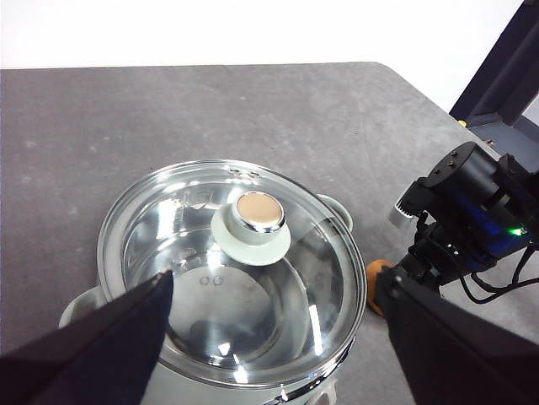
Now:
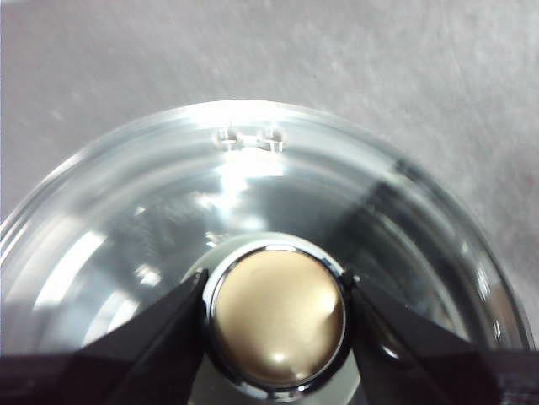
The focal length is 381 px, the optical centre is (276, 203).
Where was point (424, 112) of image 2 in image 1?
[343, 179]
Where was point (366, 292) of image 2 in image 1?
on the gripper
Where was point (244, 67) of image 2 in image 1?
[225, 136]
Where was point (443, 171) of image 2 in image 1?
[351, 215]
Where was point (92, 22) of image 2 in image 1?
[119, 93]
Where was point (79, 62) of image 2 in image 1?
[110, 118]
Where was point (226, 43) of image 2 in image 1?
[213, 119]
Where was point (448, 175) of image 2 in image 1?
[354, 217]
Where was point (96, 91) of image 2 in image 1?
[121, 138]
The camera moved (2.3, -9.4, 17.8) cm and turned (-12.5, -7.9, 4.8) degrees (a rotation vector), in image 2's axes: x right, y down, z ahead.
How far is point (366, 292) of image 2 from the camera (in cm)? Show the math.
Match in image 1: it moves with the camera, so can't triangulate
Depth ≈ 10.8 cm
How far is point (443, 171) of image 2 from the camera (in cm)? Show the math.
Match in image 1: (351, 215)
Lens distortion: small
With the camera's turn undone = (351, 215) rotated by (12.5, 7.9, -4.8) degrees = (407, 121)
Parallax in y = 121 - 171 = -50 px
Pixels from centre = 121 - 203 = -82 px
Depth = (focal length × move down - pixels from centre × move ahead) / parallax = (381 × (-9.4) - (-82) × 17.8) / (-50) = (-3581.4 - (-1459.6)) / (-50) = -2121.8 / (-50) = 42.4 cm
